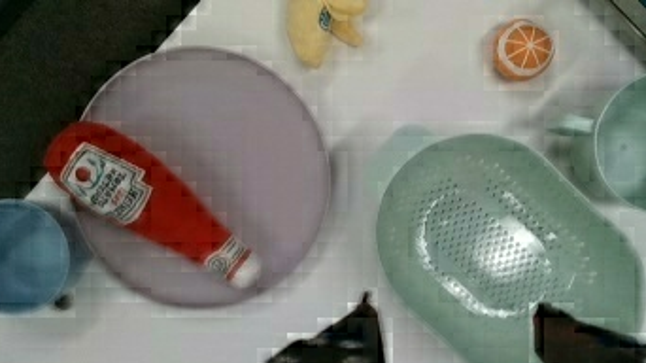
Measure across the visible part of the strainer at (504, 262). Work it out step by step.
Actual size ≈ 17.5 cm
Endpoints: (437, 330), (576, 191)
Size in the image = √((576 - 437)² + (330 - 191)²) = 197 px
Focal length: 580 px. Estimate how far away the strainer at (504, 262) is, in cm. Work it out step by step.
Distance = focal length × actual size / size in the image = 580 × 17.5 / 197 = 51.5 cm
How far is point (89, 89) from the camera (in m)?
1.364
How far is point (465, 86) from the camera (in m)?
0.593
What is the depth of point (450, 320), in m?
0.543
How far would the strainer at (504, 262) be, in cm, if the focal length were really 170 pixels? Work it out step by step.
Distance = focal length × actual size / size in the image = 170 × 17.5 / 197 = 15.1 cm
